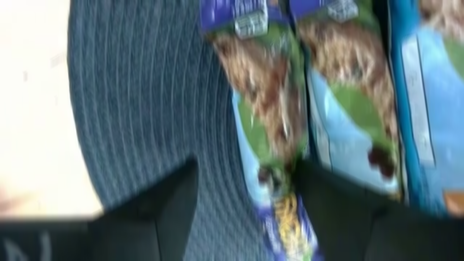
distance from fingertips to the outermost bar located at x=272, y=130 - 3cm
